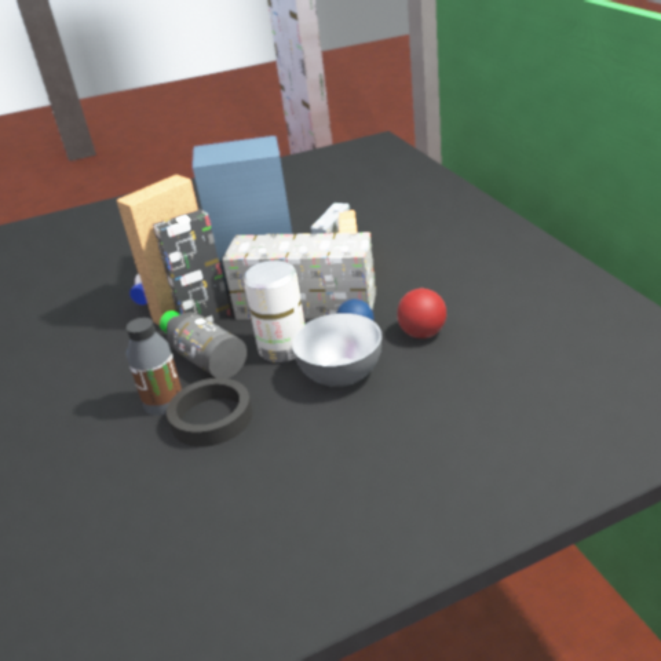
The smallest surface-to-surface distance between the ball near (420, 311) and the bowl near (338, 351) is 0.045 metres.
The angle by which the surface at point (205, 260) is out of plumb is 0 deg.
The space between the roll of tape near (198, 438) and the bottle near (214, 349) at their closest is 0.014 metres.
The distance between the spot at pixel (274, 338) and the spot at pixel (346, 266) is 0.142 metres.
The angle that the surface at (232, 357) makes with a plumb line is 0 deg.
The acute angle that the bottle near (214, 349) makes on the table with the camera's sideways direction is 48 deg.
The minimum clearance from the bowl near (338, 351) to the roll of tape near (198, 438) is 0.070 metres.
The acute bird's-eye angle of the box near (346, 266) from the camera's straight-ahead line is 77 deg.
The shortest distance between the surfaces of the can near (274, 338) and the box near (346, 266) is 0.040 metres.
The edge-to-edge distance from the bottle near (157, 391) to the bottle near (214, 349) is 0.034 metres.
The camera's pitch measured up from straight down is 56 deg.
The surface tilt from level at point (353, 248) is 0 deg.
